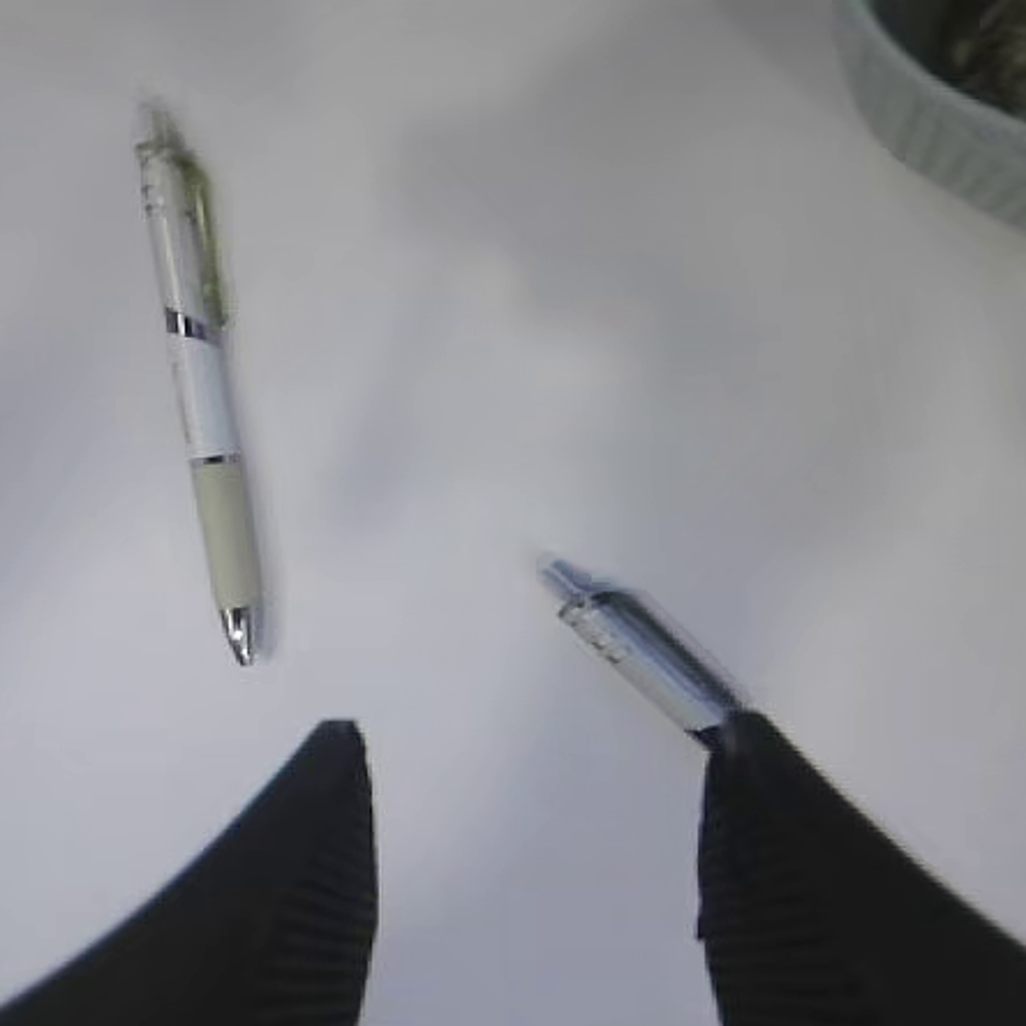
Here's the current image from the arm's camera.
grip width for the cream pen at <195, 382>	1.4 centimeters
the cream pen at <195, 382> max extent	14.9 centimeters
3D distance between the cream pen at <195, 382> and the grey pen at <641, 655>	13.5 centimeters
